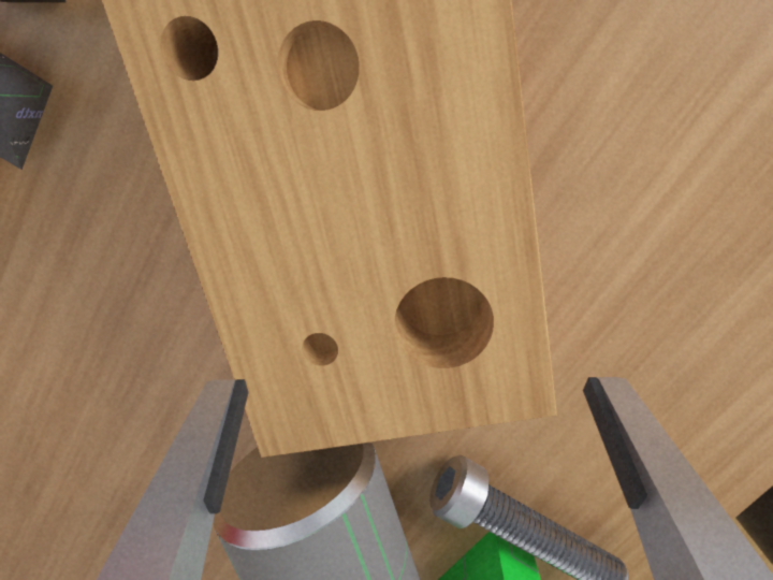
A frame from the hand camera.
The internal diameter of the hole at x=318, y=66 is 2.6 centimetres.
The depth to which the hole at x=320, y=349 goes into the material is 1.1 centimetres.
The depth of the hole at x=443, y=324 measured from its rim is 3.0 centimetres.
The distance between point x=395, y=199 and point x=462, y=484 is 13.9 centimetres.
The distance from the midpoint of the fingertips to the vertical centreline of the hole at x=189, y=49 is 11.0 centimetres.
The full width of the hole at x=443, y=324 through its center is 3.7 centimetres.
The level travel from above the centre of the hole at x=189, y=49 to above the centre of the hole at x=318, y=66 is 4.1 centimetres.
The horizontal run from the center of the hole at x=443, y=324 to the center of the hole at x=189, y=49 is 12.4 centimetres.
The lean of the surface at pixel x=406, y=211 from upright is 90 degrees.
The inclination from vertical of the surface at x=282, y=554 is 87 degrees.
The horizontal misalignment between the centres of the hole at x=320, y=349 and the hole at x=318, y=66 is 9.9 centimetres.
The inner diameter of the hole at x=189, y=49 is 1.9 centimetres.
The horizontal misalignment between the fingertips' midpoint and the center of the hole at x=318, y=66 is 8.4 centimetres.
